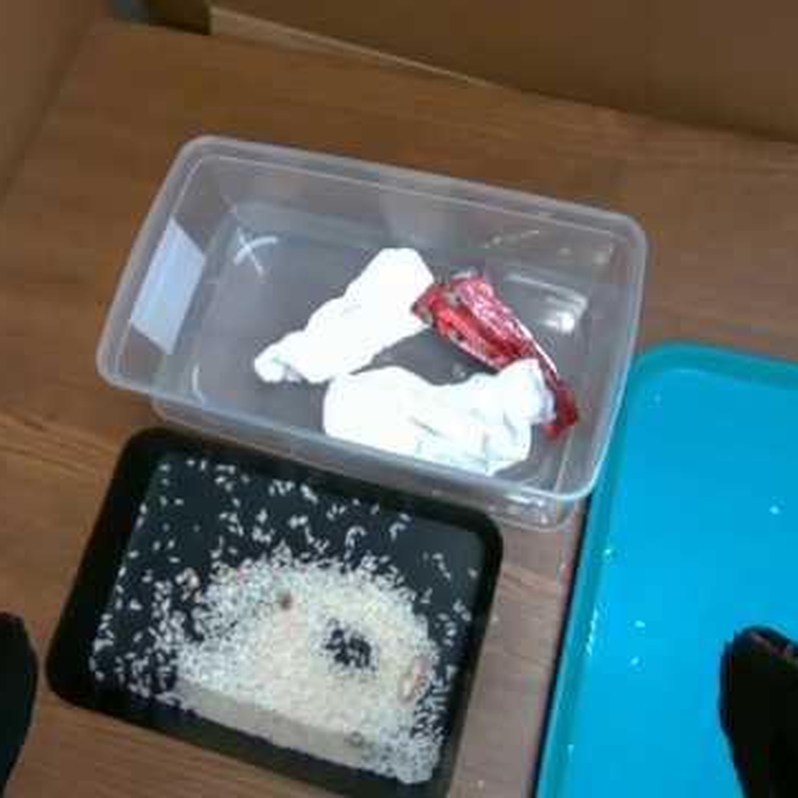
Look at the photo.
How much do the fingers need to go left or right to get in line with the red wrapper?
Right 5.4 centimeters.
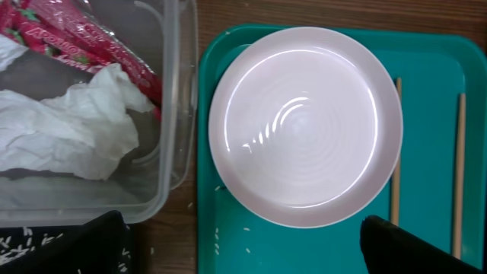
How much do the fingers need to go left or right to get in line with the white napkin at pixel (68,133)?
Left 14.4 centimeters.
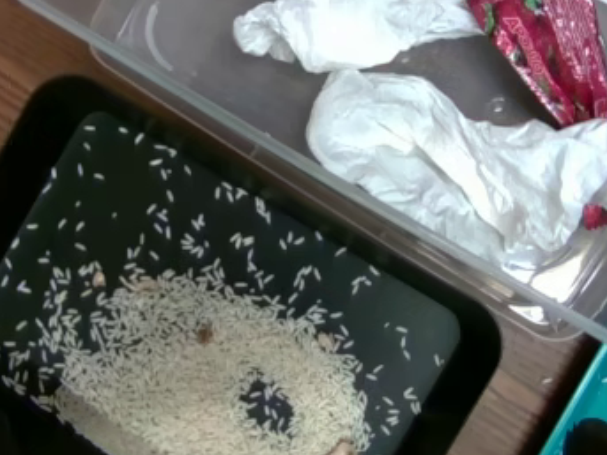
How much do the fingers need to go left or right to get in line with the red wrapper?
Right 11.9 centimeters.
